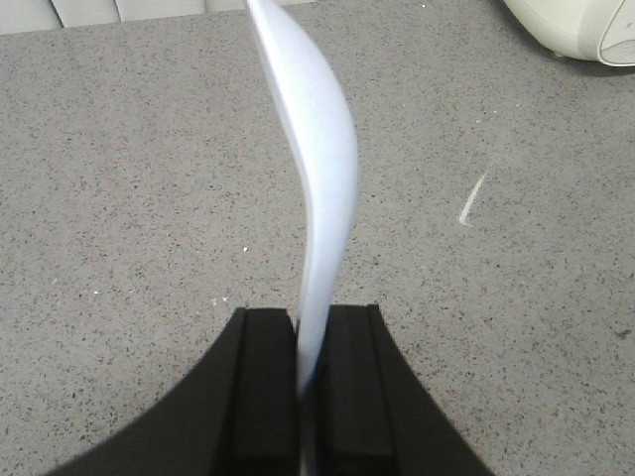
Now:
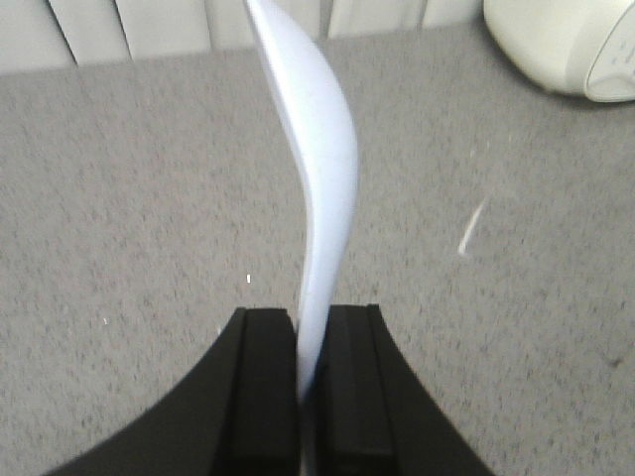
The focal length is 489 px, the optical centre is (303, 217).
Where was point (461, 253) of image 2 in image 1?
[466, 223]
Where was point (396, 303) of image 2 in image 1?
[398, 275]
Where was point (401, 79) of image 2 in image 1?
[404, 44]
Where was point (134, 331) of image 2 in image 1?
[126, 303]
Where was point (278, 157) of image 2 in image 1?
[275, 124]
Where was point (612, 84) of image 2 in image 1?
[625, 48]
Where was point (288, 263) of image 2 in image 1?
[286, 233]
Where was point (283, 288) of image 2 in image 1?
[281, 259]
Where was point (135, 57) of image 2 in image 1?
[124, 18]
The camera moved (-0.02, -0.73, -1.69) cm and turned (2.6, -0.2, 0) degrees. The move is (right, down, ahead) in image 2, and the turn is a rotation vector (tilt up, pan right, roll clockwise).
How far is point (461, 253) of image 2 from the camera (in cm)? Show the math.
Match in image 1: (466, 223)
Lens distortion: small
Corrected for the turn = (466, 223) rotated by (-2.6, 0.2, 0) degrees = (468, 245)
Disparity in y = 245 - 253 = -8 px, too small to triangulate
Estimated depth ≈ 43.3 cm
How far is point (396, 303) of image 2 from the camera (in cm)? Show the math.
Match in image 1: (398, 275)
Lens distortion: small
Corrected for the turn = (398, 275) rotated by (-2.6, 0.2, 0) degrees = (400, 298)
Disparity in y = 298 - 303 = -5 px, too small to triangulate
Estimated depth ≈ 40.3 cm
